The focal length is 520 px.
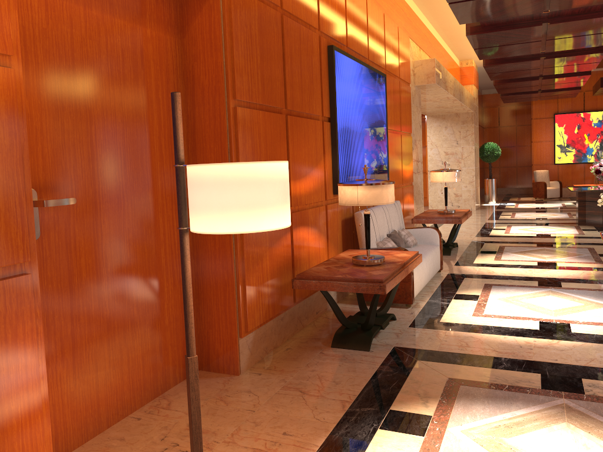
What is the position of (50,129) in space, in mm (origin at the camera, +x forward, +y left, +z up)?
(2595, 1249, 375)

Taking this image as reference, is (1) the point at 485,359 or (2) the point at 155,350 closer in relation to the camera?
(2) the point at 155,350

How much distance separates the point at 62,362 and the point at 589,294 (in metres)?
4.92

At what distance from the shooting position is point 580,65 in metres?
10.9

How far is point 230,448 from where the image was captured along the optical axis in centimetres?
266

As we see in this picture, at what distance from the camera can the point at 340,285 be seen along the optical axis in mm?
3764

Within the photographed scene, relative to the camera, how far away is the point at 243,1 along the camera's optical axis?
361cm

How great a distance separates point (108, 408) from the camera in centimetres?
293

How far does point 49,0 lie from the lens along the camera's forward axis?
8.53 ft

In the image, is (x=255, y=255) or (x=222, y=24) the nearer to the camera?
(x=222, y=24)

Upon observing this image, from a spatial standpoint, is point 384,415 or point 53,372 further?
point 384,415

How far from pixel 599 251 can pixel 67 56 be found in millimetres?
7572

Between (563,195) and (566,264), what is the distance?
41.2 feet

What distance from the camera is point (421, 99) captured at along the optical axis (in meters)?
11.1

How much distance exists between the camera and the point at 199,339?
12.1 feet

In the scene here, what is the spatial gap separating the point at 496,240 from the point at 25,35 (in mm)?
8234

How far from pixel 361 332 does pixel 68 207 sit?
95.2 inches

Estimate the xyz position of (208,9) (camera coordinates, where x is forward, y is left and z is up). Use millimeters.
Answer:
(3451, 617, 1297)

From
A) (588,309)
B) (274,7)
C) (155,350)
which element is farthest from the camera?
(588,309)

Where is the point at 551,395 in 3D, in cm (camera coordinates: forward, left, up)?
(310, -149, -113)

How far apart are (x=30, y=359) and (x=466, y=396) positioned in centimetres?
238

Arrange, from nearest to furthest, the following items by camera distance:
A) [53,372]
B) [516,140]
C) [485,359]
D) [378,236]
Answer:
[53,372], [485,359], [378,236], [516,140]

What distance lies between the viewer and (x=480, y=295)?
543 centimetres
